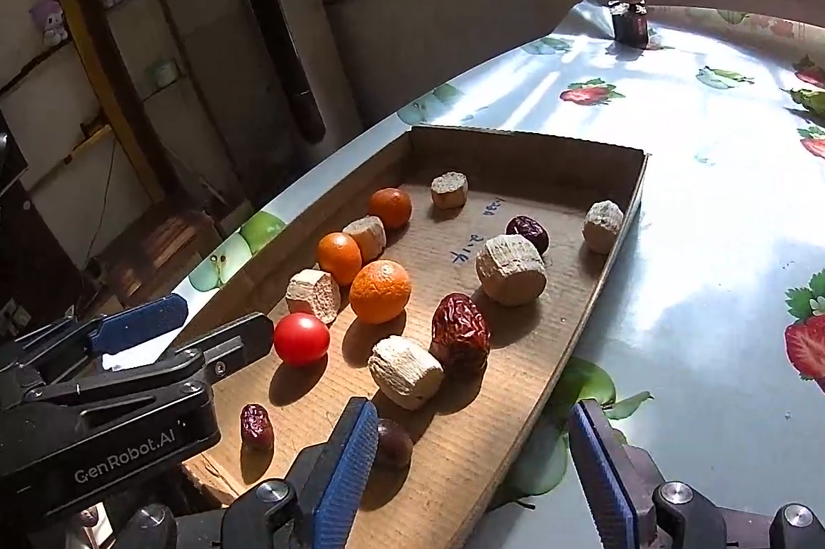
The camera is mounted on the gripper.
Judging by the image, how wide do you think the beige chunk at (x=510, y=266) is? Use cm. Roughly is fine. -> 3 cm
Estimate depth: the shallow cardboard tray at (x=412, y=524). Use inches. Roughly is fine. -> 6 in
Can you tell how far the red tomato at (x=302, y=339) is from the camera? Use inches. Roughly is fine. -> 9 in
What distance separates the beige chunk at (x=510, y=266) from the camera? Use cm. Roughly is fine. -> 22 cm
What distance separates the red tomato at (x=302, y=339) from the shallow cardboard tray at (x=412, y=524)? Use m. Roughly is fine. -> 0.11 m
